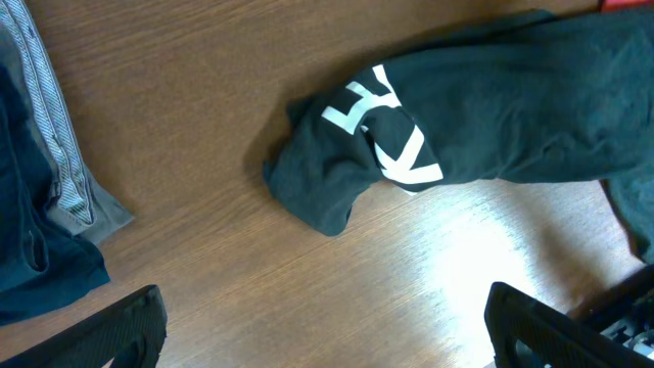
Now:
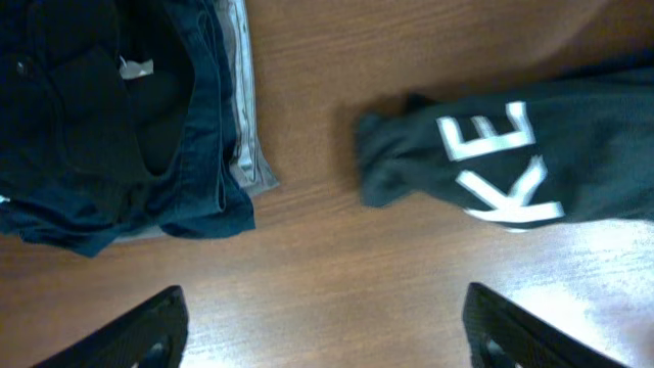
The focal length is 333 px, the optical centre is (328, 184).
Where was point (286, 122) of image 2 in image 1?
[125, 141]
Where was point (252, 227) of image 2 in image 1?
[106, 281]
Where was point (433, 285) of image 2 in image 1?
[343, 282]
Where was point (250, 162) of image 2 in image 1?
[82, 199]
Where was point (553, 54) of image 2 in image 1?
[397, 20]
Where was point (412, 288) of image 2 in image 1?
[322, 292]
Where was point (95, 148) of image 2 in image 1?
out of view
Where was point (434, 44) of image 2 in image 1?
[278, 25]
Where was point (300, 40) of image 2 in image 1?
[118, 40]
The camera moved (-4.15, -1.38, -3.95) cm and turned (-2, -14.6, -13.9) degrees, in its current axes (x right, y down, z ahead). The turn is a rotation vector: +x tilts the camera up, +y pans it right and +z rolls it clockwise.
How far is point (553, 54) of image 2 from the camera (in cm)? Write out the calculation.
Match in image 1: (397, 20)
Lens distortion: small
Without the rotation = (397, 20) rotated by (2, 14.6, 13.9) degrees = (540, 22)
Parallax in y = 22 - 54 = -32 px
Pixels from centre = 22 - 184 = -162 px
Depth = (focal length · move down - pixels from centre · move ahead) / parallax = (333 · (-1.38) - (-162) · (-3.95)) / (-32) = (-459.54 - 639.9) / (-32) = -1099.44 / (-32) = 34.4 cm
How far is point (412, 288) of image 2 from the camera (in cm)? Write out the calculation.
Match in image 1: (322, 292)
Lens distortion: small
Without the rotation = (322, 292) rotated by (2, 14.6, 13.9) degrees = (382, 287)
Parallax in x = 382 - 412 = -30 px
Pixels from centre = 382 - 328 = 54 px
Depth = (focal length · move right - pixels from centre · move ahead) / parallax = (333 · (-4.15) - 54 · (-3.95)) / (-30) = (-1381.95 - (-213.3)) / (-30) = -1168.65 / (-30) = 39.0 cm
